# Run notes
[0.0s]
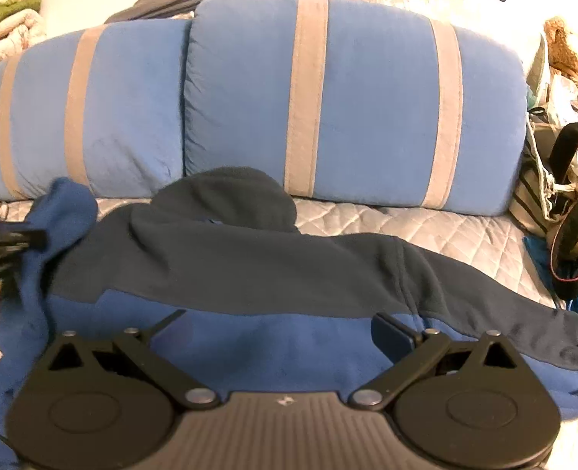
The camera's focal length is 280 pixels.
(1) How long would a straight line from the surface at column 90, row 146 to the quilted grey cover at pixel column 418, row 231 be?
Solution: 50.7 cm
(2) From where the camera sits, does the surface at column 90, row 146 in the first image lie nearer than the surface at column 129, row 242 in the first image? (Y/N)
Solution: N
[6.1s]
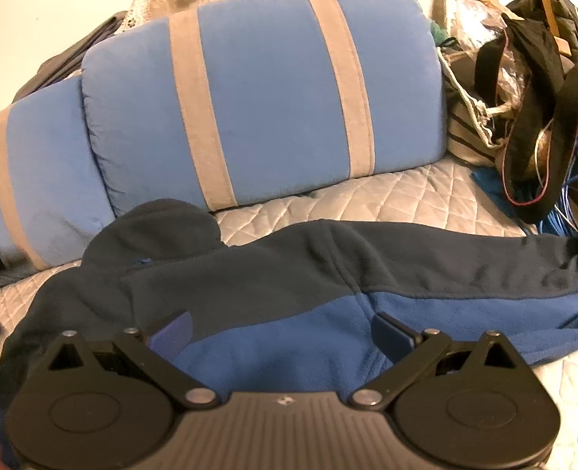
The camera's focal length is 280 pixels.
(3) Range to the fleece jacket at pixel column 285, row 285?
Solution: 28.0 cm
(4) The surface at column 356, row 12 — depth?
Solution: 32.1 cm
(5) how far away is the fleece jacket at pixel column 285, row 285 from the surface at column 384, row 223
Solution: 13.4 cm
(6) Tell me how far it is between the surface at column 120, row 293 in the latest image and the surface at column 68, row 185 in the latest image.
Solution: 22.9 cm
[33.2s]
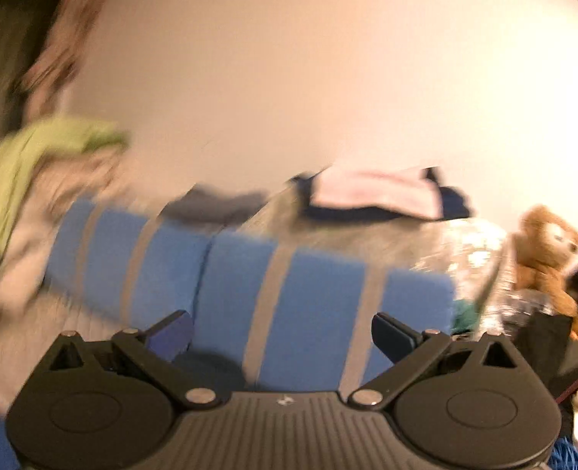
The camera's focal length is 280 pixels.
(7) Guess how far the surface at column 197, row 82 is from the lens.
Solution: 93.8 cm
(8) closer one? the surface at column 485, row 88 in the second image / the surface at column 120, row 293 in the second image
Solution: the surface at column 120, row 293 in the second image
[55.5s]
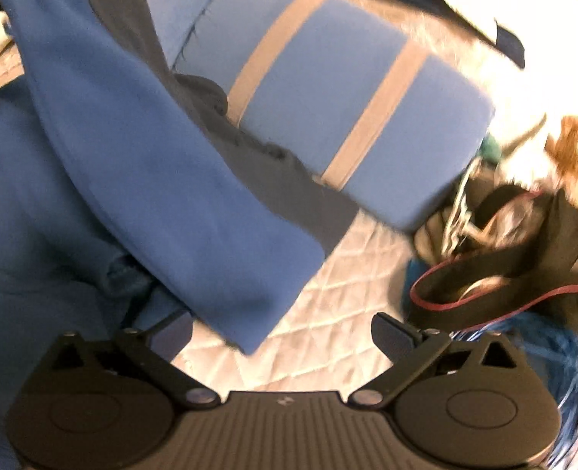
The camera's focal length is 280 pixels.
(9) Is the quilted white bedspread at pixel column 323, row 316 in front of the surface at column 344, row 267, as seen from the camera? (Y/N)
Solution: Y
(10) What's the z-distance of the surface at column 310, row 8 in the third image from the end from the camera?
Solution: 31.5 cm
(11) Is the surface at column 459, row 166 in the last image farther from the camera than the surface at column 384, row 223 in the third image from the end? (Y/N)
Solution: Y
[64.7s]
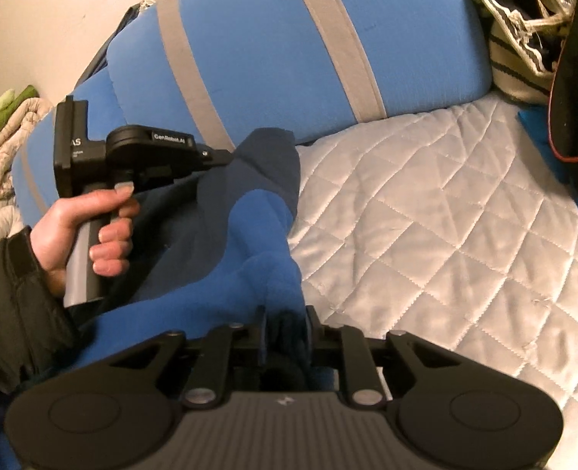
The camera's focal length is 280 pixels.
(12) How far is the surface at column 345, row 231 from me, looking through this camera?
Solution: 24.1 cm
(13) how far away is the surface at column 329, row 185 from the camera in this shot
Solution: 28.1 cm
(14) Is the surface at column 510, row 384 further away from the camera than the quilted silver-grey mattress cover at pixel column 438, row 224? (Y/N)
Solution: N
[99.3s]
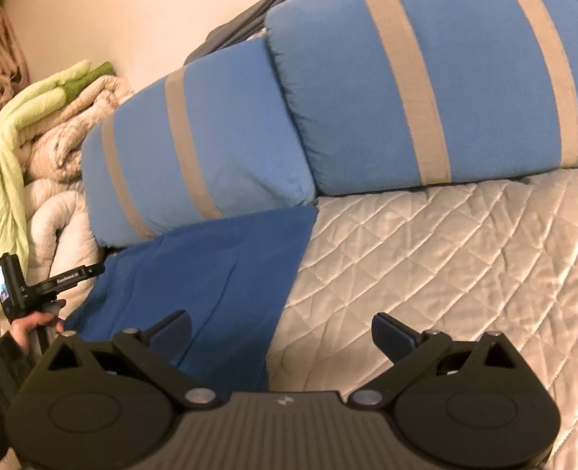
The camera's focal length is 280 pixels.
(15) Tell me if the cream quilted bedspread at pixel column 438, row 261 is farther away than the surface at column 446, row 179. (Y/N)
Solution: N
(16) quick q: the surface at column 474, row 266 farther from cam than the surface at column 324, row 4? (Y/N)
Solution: N
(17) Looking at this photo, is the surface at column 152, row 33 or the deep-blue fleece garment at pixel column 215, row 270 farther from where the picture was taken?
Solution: the surface at column 152, row 33
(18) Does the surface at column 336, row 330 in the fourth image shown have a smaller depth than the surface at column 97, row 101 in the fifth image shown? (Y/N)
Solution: Y
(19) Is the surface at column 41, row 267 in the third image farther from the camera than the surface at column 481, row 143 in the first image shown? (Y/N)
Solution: Y
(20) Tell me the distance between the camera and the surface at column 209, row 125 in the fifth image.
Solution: 38.3 cm
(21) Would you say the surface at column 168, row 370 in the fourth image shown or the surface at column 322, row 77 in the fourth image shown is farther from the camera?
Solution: the surface at column 322, row 77 in the fourth image shown
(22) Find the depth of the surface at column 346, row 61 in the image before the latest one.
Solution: 28.9 cm
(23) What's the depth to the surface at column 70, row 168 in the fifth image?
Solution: 16.1 cm
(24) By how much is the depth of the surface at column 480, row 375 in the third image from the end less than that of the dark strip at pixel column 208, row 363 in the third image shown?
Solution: 52.6 cm
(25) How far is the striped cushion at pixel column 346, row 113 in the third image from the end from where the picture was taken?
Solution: 42.6 cm
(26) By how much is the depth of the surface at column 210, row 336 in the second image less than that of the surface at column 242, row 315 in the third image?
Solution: 36.7 cm
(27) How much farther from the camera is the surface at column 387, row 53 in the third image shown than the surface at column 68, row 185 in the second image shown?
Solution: 39.9 cm
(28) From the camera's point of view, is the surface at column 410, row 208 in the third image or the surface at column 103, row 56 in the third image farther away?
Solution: the surface at column 103, row 56 in the third image
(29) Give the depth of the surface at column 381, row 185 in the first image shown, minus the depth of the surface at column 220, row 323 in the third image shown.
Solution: -22.0 cm
